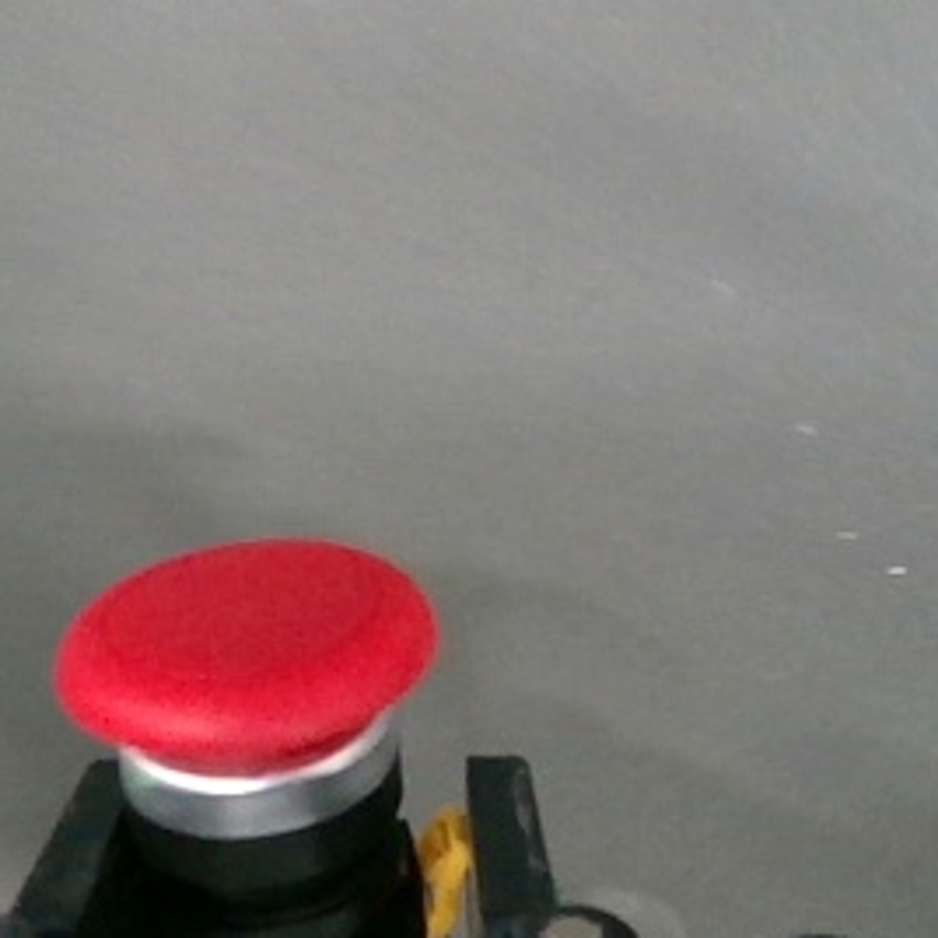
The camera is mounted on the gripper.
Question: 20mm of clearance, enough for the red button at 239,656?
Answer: nope

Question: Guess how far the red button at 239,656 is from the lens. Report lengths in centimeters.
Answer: 13.1cm

